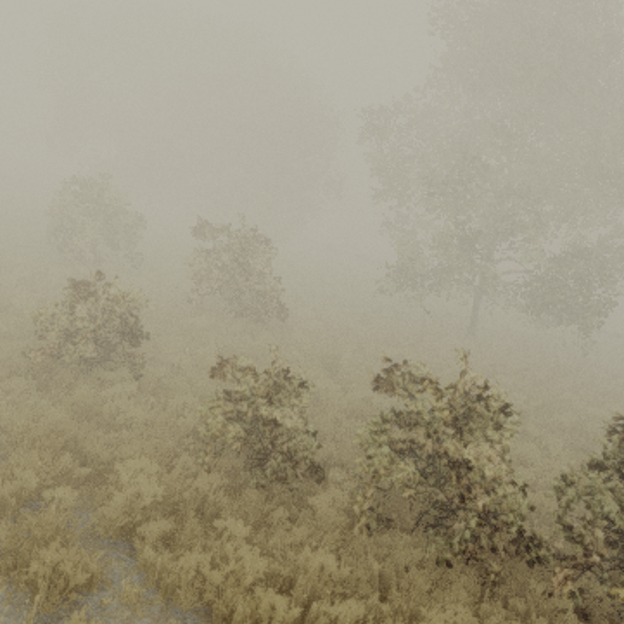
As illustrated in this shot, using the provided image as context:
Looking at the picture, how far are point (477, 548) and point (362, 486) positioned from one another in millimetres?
2145

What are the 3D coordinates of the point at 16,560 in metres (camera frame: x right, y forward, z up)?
(-3.08, 6.61, -2.62)

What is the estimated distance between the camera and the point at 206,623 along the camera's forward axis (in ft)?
21.0

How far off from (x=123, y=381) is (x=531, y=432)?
9922mm

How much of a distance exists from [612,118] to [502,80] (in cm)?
610

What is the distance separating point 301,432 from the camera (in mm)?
8929

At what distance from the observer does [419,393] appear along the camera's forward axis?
25.3ft

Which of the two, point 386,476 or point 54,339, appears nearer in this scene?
point 386,476

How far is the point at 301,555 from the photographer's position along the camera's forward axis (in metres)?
7.32

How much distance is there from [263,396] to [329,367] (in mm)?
6739

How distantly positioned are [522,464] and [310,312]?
470 inches

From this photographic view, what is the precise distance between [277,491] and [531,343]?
22213mm

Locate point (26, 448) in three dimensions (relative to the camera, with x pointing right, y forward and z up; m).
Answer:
(-3.62, 7.92, -1.73)

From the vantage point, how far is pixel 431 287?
21.4 m

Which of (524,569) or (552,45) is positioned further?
(552,45)

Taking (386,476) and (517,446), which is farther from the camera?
(517,446)

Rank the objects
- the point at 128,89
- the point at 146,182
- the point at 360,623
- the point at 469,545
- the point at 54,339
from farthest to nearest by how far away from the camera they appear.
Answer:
1. the point at 128,89
2. the point at 146,182
3. the point at 54,339
4. the point at 469,545
5. the point at 360,623

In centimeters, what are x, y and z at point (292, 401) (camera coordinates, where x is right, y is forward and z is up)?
(-24, 915, -142)

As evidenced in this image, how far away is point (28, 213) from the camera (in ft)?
104

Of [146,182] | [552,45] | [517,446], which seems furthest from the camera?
[146,182]

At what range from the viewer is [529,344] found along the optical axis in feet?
91.0

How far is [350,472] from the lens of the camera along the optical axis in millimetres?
10044

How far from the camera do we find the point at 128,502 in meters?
7.71
